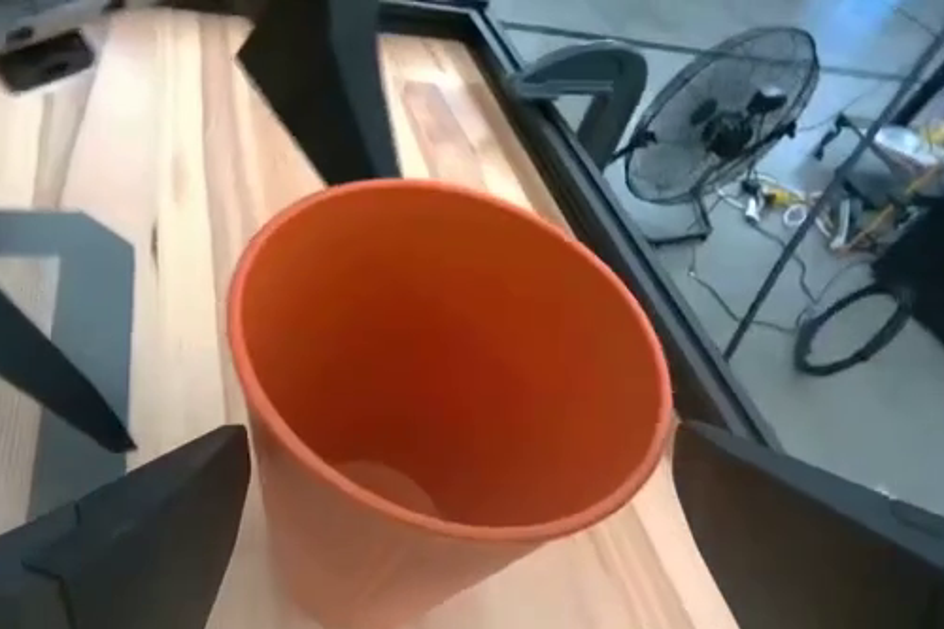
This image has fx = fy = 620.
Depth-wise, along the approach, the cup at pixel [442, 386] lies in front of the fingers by 0.053m.
